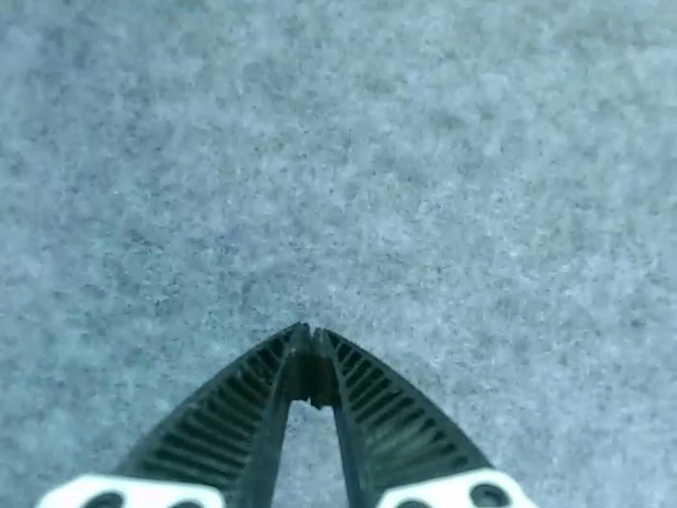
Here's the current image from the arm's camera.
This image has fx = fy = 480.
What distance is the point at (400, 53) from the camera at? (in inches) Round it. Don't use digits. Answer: Six inches.
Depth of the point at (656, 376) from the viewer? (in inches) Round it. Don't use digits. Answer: Five inches.
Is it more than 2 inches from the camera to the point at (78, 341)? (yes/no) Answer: Yes.
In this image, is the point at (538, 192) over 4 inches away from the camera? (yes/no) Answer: Yes.
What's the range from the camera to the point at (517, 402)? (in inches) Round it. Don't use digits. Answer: Five inches.
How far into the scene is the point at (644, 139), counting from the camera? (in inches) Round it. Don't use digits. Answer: Six inches.
